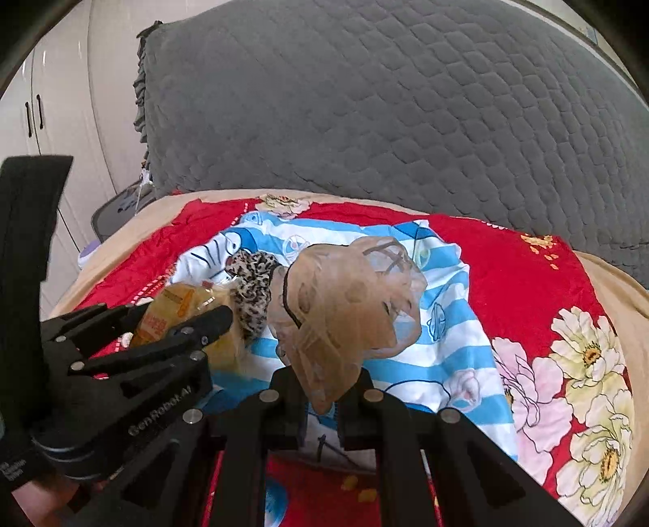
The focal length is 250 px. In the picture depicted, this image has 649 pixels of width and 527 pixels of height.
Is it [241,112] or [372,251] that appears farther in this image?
[241,112]

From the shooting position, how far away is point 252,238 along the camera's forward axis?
31.6 centimetres

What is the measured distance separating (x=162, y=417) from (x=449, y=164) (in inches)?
20.86

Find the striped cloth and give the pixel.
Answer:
[446, 324]

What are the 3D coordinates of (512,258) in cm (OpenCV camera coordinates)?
(28.2, -3.5, 29.0)

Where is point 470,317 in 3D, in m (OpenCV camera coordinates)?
(0.125, 0.030, 0.183)

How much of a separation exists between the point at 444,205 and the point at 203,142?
22.95 inches

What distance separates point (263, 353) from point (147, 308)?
12.4 centimetres

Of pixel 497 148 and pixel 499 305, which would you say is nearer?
pixel 499 305

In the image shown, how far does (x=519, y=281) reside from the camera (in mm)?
259

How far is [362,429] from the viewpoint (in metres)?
0.066

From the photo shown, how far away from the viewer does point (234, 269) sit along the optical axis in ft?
0.876

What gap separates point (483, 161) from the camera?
1.210 ft

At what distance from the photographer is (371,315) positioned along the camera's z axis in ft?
0.279

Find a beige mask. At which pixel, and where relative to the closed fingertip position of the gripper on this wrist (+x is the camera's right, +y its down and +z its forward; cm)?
(349,308), offset (0.8, -2.7, -4.4)

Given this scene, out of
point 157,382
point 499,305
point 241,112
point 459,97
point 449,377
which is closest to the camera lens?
point 157,382

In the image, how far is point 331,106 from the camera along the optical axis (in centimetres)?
39.9

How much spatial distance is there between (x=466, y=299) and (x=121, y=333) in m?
0.280

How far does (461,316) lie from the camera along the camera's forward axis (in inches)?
7.45
